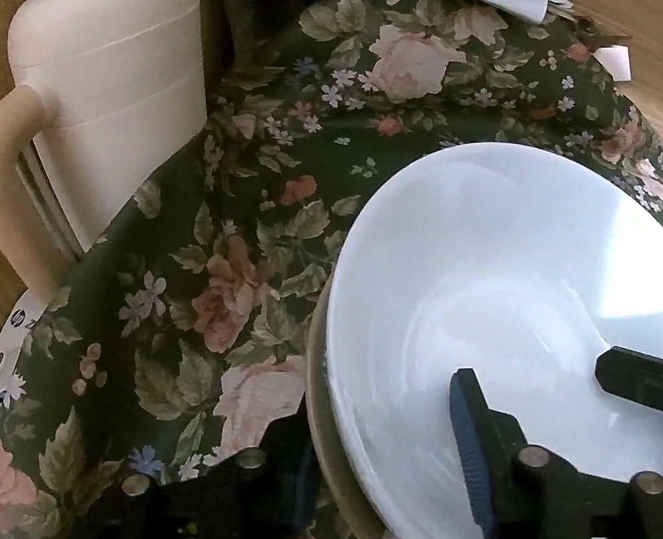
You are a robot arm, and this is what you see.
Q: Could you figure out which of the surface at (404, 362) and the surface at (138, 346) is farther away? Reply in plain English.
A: The surface at (138, 346) is further away.
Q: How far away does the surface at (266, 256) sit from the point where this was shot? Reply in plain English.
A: 0.203 m or so.
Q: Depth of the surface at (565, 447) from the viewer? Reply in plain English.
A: Estimated at 0.114 m.
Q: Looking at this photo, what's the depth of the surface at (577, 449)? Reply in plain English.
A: Roughly 0.113 m.
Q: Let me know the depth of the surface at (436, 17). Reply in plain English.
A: Close to 0.206 m.
